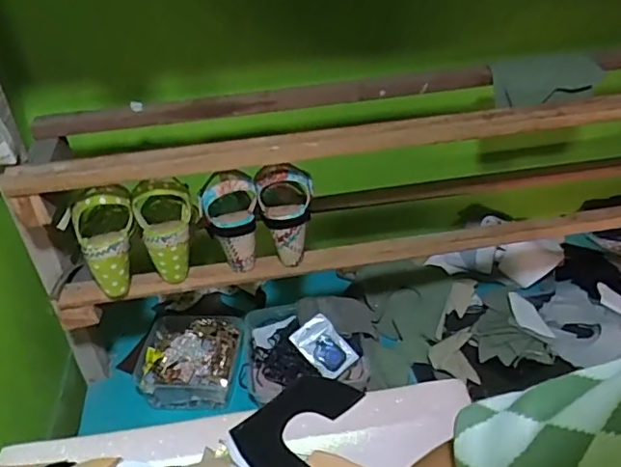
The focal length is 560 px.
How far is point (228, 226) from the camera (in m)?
0.777
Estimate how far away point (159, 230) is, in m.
0.757
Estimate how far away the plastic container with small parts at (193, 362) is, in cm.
97.0
